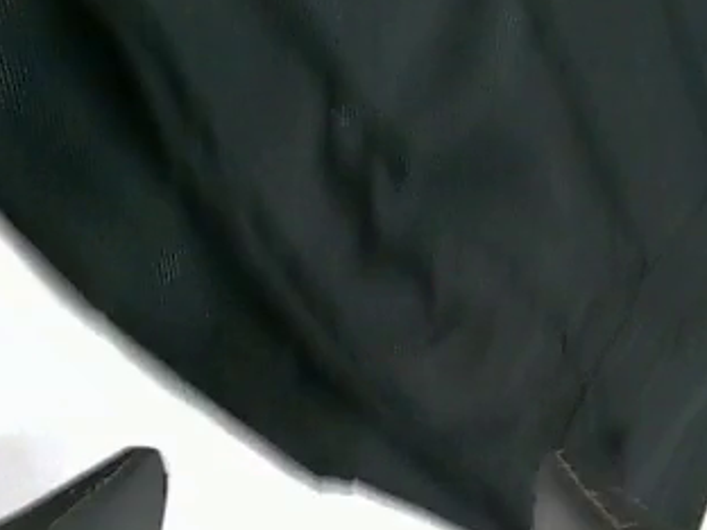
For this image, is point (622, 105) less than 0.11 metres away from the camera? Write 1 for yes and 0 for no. 0
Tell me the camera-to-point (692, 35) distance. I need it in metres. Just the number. 0.257
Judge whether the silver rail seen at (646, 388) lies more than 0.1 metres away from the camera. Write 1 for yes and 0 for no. not visible
